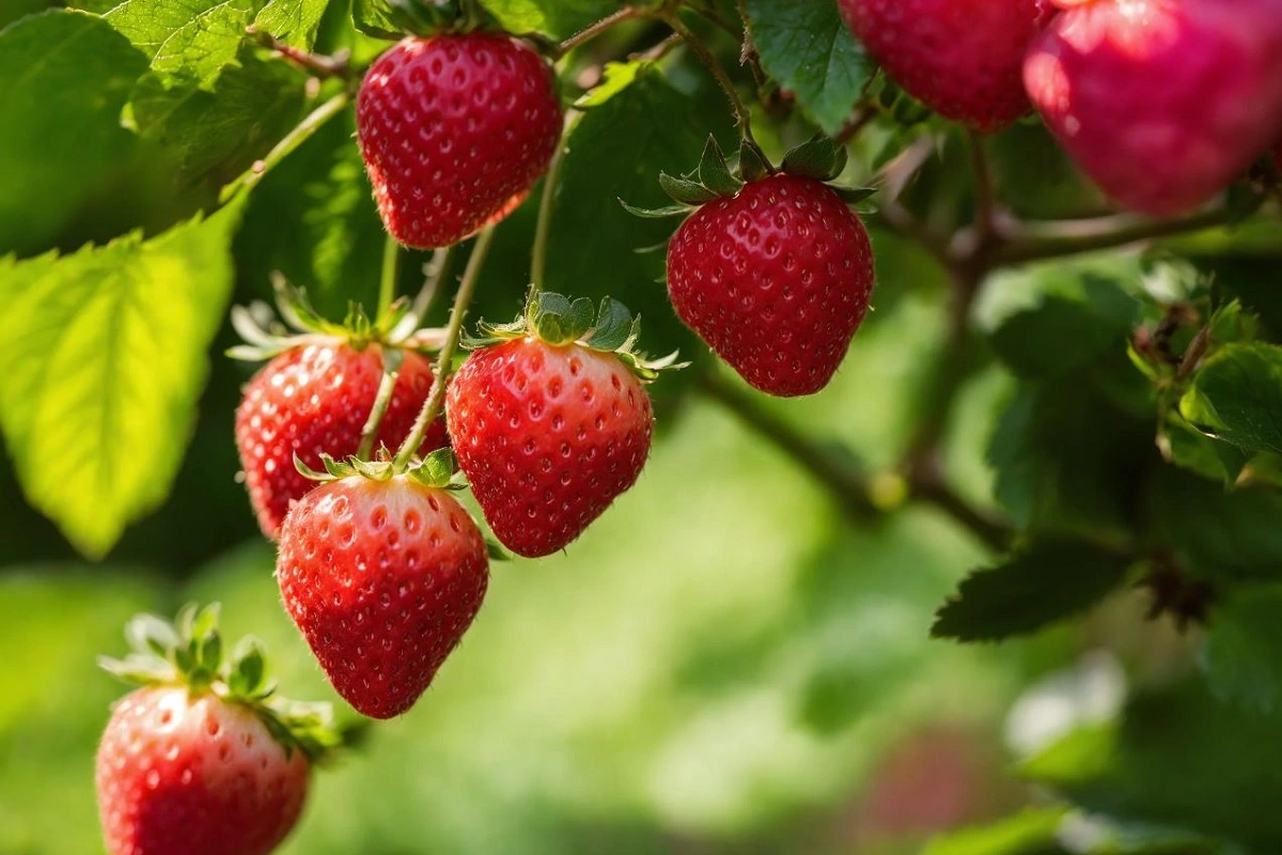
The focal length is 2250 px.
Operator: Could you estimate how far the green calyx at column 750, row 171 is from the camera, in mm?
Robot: 340
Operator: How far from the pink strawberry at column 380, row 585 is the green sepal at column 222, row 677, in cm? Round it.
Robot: 6
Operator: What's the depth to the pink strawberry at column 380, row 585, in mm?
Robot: 347
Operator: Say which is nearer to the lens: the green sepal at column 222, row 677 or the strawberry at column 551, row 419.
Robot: strawberry
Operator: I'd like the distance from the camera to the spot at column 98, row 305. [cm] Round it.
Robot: 41
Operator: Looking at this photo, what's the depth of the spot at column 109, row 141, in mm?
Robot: 389
